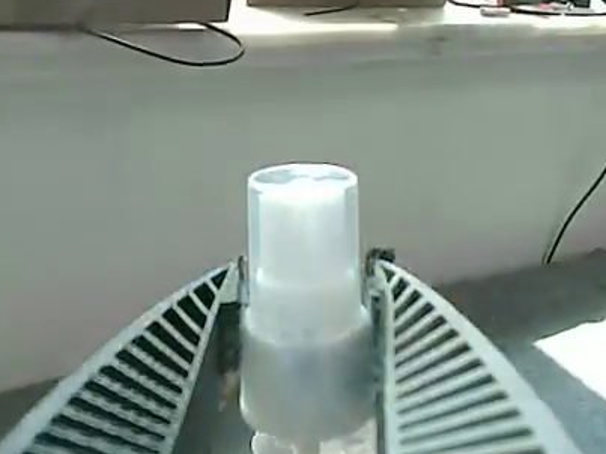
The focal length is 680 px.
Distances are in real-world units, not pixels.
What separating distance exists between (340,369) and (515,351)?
51.5 cm

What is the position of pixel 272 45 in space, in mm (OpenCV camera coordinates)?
(-20, -122, 448)

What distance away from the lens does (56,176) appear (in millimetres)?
445

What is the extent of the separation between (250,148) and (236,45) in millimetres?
107

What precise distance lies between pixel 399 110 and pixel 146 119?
0.714ft

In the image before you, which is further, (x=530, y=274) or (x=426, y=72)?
(x=530, y=274)

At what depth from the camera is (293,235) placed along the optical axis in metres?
0.122

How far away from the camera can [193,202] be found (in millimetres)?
507

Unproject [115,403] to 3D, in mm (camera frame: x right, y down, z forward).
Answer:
(-27, 25, 99)

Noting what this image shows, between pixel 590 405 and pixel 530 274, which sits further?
pixel 530 274

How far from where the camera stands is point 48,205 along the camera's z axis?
45.2cm

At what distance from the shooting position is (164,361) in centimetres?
11.0

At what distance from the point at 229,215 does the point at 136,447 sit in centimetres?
43.9

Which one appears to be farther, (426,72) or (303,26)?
(426,72)

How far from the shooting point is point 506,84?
612 mm

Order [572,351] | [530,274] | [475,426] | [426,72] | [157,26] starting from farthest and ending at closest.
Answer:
1. [530,274]
2. [572,351]
3. [426,72]
4. [157,26]
5. [475,426]

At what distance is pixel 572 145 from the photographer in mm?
695

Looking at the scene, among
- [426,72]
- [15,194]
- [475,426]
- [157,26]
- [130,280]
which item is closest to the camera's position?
[475,426]

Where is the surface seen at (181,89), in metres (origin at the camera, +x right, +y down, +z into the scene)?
(-0.084, -0.095, 0.460)

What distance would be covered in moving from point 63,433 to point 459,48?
19.80 inches

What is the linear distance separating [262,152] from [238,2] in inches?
4.50

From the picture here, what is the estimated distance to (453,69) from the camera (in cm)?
57.3

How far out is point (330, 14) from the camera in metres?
0.513
